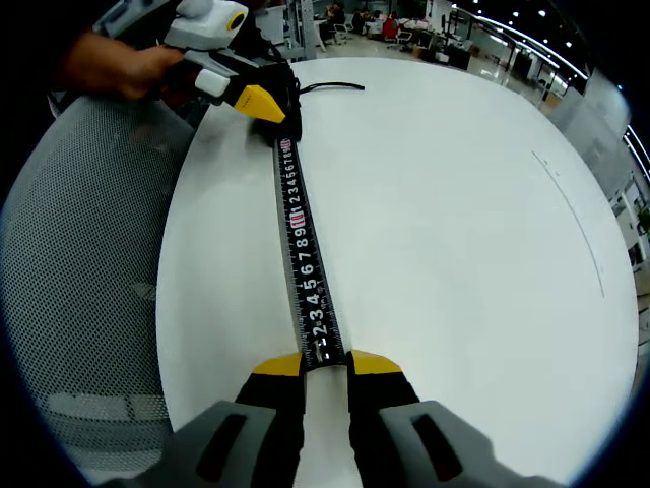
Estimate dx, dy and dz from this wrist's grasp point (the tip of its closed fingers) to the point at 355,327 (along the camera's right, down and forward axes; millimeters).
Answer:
(14, -11, 10)

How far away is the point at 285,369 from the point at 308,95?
36.4cm

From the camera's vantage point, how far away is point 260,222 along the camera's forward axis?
17.3cm

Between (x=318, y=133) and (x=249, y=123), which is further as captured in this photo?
(x=249, y=123)

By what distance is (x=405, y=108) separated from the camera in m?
0.257

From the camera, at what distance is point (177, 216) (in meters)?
0.184

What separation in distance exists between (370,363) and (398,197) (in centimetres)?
14.0

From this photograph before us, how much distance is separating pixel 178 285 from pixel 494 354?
0.878 ft

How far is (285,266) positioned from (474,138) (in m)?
0.312

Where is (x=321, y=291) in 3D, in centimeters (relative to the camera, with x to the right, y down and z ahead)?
(-0.4, 2.4, 12.8)

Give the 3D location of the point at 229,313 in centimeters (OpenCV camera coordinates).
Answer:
(-7.3, 4.6, 14.1)

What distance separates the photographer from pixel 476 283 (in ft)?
0.468

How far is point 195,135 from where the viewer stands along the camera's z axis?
255 millimetres

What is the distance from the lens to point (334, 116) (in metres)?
0.243

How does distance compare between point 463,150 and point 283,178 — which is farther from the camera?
point 463,150

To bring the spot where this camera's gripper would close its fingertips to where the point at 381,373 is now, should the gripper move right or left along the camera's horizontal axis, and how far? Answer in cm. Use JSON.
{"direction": "right", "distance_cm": 1.9}

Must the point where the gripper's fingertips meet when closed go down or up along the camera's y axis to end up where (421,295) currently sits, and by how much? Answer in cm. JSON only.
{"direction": "up", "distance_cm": 3.0}

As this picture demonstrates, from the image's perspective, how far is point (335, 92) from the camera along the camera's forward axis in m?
0.283

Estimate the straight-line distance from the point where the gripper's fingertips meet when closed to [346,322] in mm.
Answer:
20

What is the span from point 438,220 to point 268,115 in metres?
0.181

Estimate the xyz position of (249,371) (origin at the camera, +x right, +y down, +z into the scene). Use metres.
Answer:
(-0.054, 0.082, 0.123)

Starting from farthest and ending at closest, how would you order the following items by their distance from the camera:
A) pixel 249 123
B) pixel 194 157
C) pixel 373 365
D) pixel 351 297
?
pixel 249 123, pixel 194 157, pixel 351 297, pixel 373 365

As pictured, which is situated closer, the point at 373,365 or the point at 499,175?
the point at 373,365

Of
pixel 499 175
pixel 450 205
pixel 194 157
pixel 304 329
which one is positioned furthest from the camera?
pixel 194 157

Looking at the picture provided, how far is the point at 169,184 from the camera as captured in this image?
0.220 meters

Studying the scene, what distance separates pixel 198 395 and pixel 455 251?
0.234m

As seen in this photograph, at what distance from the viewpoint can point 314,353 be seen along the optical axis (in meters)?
0.110
